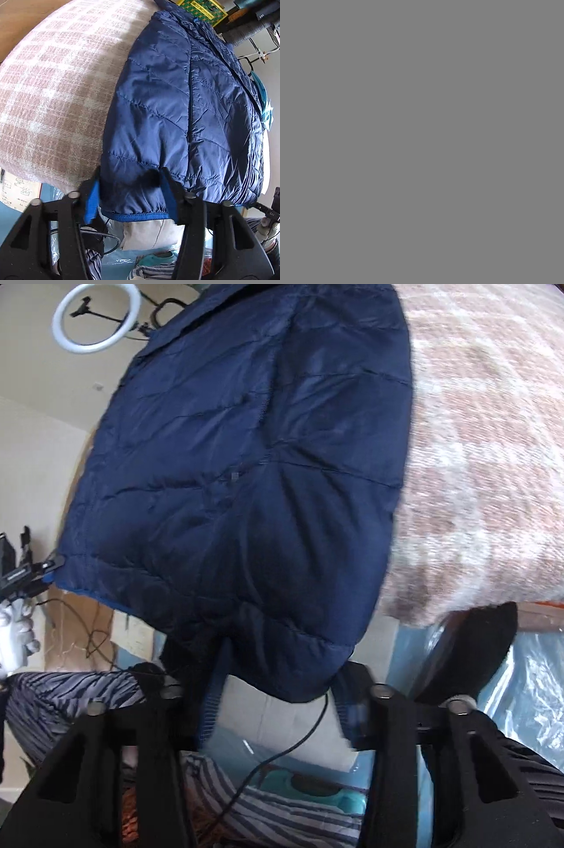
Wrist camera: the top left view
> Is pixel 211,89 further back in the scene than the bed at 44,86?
Yes.
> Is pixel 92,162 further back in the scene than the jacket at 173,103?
No.
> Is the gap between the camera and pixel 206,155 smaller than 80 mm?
No.
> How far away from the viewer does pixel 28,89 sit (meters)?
0.102 m.
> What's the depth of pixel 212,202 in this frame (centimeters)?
7.1 cm.
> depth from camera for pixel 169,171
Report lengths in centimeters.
12.7 cm.
